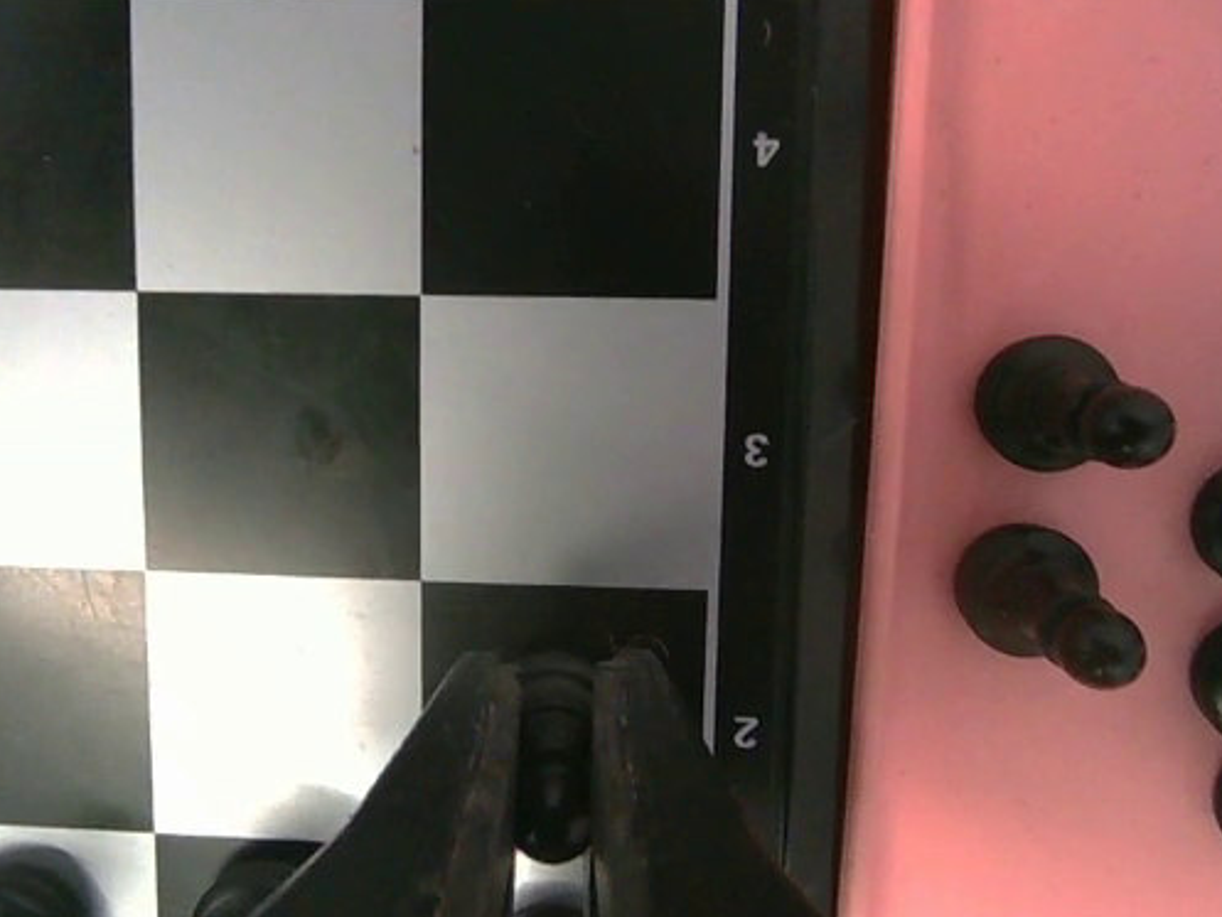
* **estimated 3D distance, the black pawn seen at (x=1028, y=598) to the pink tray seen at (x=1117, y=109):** 5.7 centimetres
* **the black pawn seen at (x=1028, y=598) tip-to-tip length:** 2.2 centimetres
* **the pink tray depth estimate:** 10.9 centimetres
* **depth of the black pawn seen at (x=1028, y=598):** 10.6 centimetres
